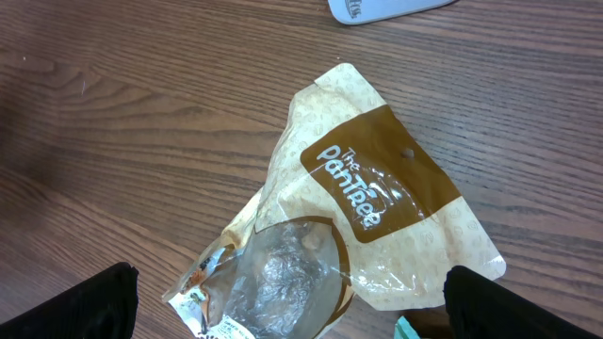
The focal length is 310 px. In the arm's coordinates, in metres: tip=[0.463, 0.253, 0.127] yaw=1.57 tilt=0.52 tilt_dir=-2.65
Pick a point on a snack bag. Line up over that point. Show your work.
Snack bag: pixel (356, 225)
Going straight down, the gripper lands at: (338, 232)
Offset right in the image ≈ 0.010 m
Offset up in the image ≈ 0.004 m
Image right, in the arm's axes = (cos(yaw), sin(yaw)) = (cos(1.57), sin(1.57)) = (0.001, 1.000)
Image up, in the arm's axes = (-sin(yaw), cos(yaw)) = (-1.000, 0.001)
Move = offset right × image right + offset up × image up = 0.010 × (0.001, 1.000) + 0.004 × (-1.000, 0.001) = (-0.004, 0.010) m
New position = tip + move = (0.463, 0.253) + (-0.004, 0.010) = (0.459, 0.263) m
Distance to move = √((-0.004)² + 0.010²) = 0.011 m
Lined up before moving (within 0.02 m)? 0.011 < 0.02, so yes
